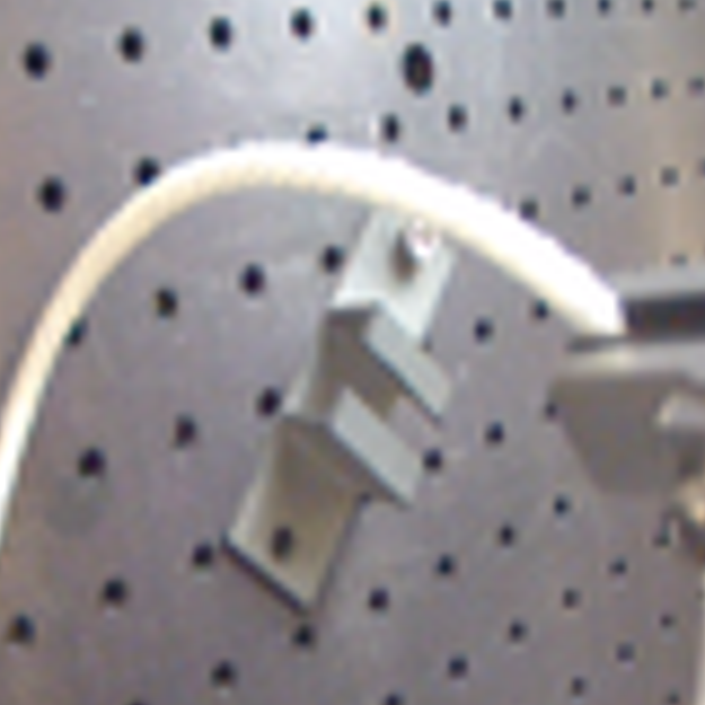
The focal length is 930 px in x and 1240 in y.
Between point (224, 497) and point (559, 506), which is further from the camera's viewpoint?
point (559, 506)

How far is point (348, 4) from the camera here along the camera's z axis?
25.0cm

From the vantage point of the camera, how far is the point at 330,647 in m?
0.248

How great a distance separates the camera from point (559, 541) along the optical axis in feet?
0.966

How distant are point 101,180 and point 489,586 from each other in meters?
0.147

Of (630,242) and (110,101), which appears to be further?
(630,242)

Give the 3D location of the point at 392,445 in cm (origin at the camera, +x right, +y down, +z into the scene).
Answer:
(1.0, 1.7, 22.5)

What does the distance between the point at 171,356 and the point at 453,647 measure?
0.361 ft

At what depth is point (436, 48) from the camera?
10.47 inches

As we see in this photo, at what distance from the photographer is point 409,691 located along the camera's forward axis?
0.262 m

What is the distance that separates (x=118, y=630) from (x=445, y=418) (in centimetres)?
10.5

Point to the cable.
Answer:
[242, 171]

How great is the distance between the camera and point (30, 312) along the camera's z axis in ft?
0.672

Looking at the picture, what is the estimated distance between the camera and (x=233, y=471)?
0.764ft

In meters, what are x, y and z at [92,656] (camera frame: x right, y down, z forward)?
(-0.063, 0.055, 0.212)

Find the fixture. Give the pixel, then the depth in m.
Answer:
(339, 436), 0.219 m

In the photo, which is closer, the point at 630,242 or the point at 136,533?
the point at 136,533

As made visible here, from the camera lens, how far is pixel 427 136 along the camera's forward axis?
10.41 inches

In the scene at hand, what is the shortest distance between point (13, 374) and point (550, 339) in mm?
166
